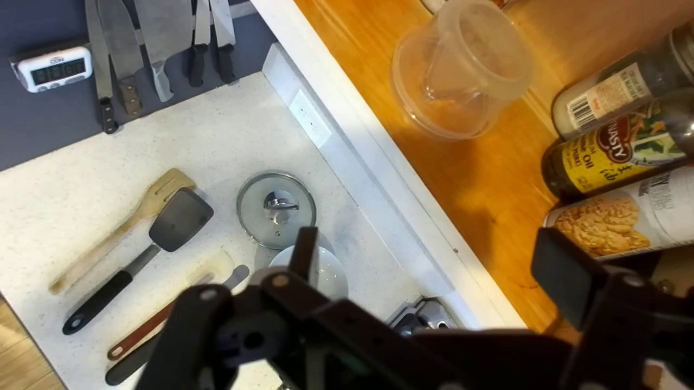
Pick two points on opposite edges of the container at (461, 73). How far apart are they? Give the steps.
True span ≈ 11.5 cm
Opposite edges: (409, 117), (510, 22)
Span in pixels = √((510 − 409)² + (117 − 22)²) = 139 px
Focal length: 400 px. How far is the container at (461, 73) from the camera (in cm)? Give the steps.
Depth = focal length × true span / span in pixels = 400 × 11.5 / 139 = 33.1 cm
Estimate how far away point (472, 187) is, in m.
0.365
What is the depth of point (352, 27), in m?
0.364
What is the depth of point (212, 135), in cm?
86.3
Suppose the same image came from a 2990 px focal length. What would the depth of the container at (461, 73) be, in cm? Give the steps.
Depth = focal length × true span / span in pixels = 2990 × 11.5 / 139 = 247.4 cm
